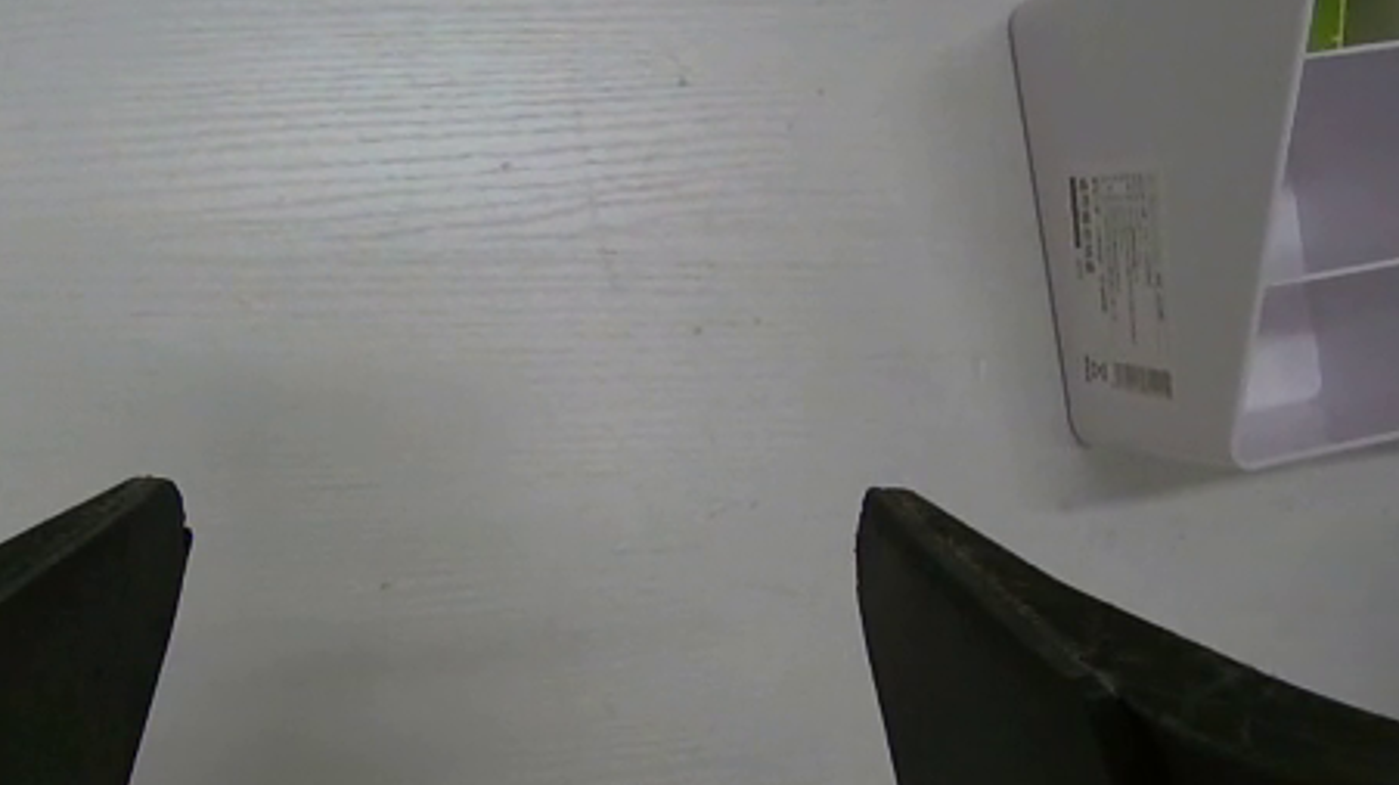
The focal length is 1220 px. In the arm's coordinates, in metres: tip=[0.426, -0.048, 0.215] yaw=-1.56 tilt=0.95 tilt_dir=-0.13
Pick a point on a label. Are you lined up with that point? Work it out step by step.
Label: at (1115, 203)
Spot straight below the gripper: (401, 469)
Offset right in the picture ≈ 0.191 m
Offset up in the picture ≈ 0.074 m
Picture right, in the arm's axes = (cos(yaw), sin(yaw)) = (cos(-1.56), sin(-1.56)) = (0.011, -1.000)
Picture up, in the arm's axes = (-sin(yaw), cos(yaw)) = (1.000, 0.011)
Move = offset right × picture right + offset up × picture up = 0.191 × (0.011, -1.000) + 0.074 × (1.000, 0.011) = (0.076, -0.190) m
Goal = tip + move = (0.426, -0.048) + (0.076, -0.190) = (0.502, -0.238) m
Distance to move = √(0.076² + (-0.190)²) = 0.205 m
Lined up (within 0.02 m)? 0.205 ≥ 0.02, so no
